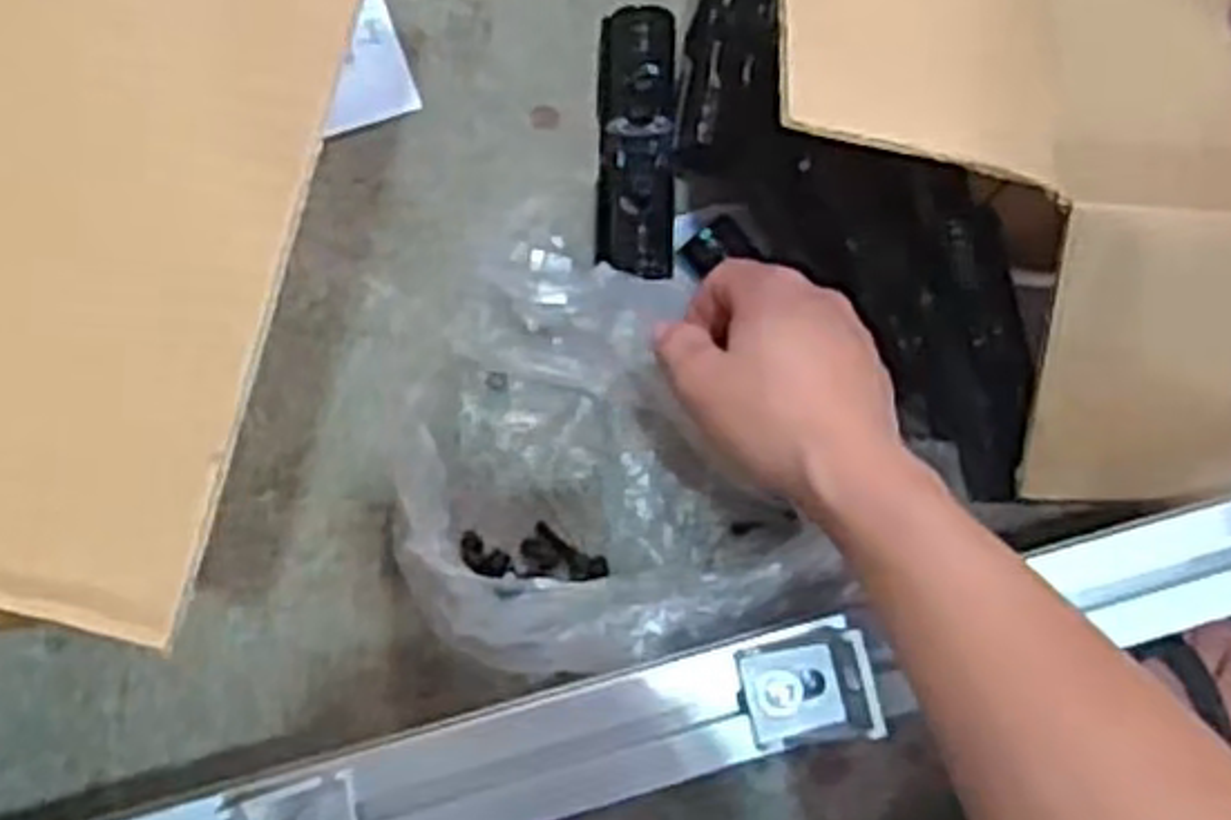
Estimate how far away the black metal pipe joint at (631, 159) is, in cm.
66.6
